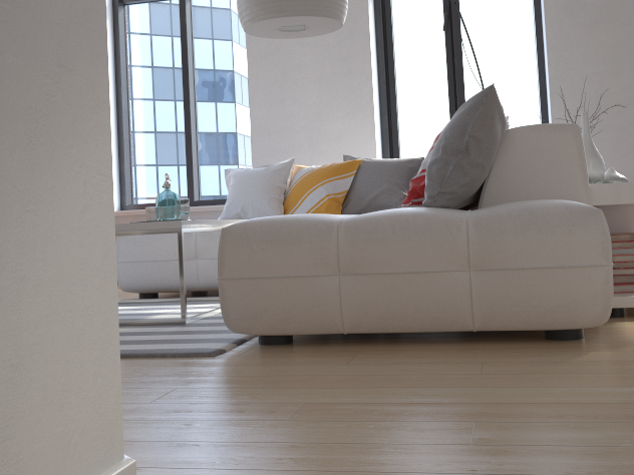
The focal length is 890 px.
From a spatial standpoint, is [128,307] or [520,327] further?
[128,307]

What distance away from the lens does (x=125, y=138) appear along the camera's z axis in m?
7.69

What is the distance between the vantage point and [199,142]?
7634mm

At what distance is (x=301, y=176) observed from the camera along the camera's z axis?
583cm

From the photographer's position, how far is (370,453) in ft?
5.12

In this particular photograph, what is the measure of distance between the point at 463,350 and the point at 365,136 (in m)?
4.30

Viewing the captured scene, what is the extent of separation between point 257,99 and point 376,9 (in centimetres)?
123

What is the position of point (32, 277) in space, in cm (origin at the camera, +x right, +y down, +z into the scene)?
(-31, 4, 98)

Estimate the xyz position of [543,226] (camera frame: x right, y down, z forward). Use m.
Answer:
(0.69, -0.03, 2.75)

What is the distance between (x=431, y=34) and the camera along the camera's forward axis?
23.7ft

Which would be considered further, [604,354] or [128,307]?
[128,307]

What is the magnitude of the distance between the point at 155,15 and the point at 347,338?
210 inches

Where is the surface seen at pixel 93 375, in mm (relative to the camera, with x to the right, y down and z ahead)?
(-280, 173, 1117)

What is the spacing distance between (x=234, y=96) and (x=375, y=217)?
16.0 feet

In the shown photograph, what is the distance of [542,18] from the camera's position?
6.88m

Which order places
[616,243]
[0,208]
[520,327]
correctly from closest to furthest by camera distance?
[0,208], [520,327], [616,243]

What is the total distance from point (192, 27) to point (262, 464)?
657cm

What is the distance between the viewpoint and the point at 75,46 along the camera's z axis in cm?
110

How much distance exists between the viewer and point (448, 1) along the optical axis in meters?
7.13

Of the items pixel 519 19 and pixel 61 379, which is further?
pixel 519 19

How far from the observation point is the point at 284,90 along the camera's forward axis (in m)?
7.00

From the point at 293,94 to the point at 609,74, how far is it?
2358mm

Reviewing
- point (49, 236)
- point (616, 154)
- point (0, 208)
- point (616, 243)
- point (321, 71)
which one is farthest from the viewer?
point (321, 71)
